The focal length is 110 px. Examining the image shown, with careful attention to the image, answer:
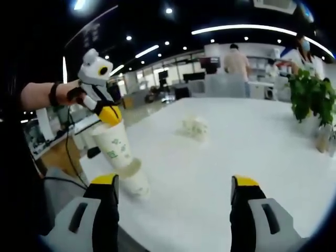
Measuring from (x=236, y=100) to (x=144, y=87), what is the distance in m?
5.18

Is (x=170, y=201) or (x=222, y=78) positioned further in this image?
(x=222, y=78)

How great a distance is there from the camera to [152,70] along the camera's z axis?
5044mm

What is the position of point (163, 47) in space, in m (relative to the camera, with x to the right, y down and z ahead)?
(-0.453, -3.618, 4.022)

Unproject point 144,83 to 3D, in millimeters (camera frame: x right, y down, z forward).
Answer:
(-1495, -2258, 5193)

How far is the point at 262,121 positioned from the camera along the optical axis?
17.94 inches

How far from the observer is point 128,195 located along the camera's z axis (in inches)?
9.58

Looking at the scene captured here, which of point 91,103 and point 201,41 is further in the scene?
point 201,41

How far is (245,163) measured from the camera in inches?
10.50

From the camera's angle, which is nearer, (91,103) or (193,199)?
(91,103)

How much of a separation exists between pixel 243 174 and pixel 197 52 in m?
5.69

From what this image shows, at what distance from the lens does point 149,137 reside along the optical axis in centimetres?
54.2

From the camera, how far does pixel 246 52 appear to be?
3.06m

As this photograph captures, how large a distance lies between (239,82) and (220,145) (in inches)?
35.64

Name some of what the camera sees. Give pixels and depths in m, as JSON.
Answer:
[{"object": "table", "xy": [194, 178], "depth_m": 0.270}, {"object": "printed cup", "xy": [115, 148], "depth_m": 0.169}]

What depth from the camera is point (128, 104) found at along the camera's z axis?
4859 mm

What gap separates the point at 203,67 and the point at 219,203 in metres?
3.11

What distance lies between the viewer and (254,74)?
3253 millimetres
